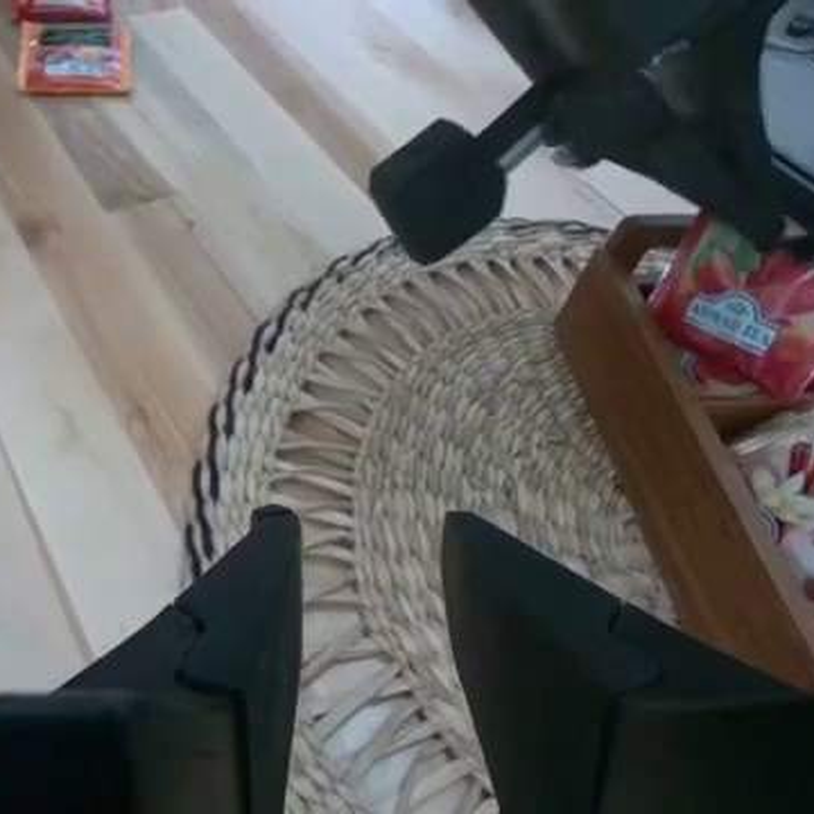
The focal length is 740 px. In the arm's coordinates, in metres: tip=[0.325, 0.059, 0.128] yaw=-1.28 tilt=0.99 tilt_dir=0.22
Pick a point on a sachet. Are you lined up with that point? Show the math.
Sachet: at (767, 281)
Going straight down, the gripper lands at: (283, 744)
Offset right in the picture ≈ 0.165 m
Offset up in the picture ≈ 0.144 m
Picture right, in the arm's axes = (cos(yaw), sin(yaw)) = (cos(-1.28), sin(-1.28)) = (0.287, -0.958)
Picture up, in the arm's axes = (-sin(yaw), cos(yaw)) = (0.958, 0.287)
Move = offset right * picture right + offset up * picture up = 0.165 * (0.287, -0.958) + 0.144 * (0.958, 0.287) = (0.185, -0.117) m
New position = tip + move = (0.325, 0.059) + (0.185, -0.117) = (0.510, -0.058) m
Length of the move = sqrt(0.185^2 + (-0.117)^2) = 0.219 m
Lined up (within 0.02 m)? 0.219 >= 0.02, so no
